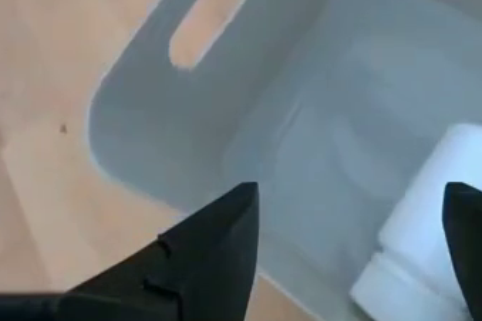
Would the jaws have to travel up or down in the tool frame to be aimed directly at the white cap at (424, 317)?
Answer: It's down.
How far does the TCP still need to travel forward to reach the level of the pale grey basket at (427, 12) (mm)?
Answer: 117 mm forward.
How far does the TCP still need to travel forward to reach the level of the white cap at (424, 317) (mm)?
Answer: 27 mm forward.
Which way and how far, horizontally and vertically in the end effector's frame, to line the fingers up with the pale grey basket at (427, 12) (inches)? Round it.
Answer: Move 2 in right and 1 in up.
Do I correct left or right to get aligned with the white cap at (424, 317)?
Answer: It's right for the white cap at (424, 317).
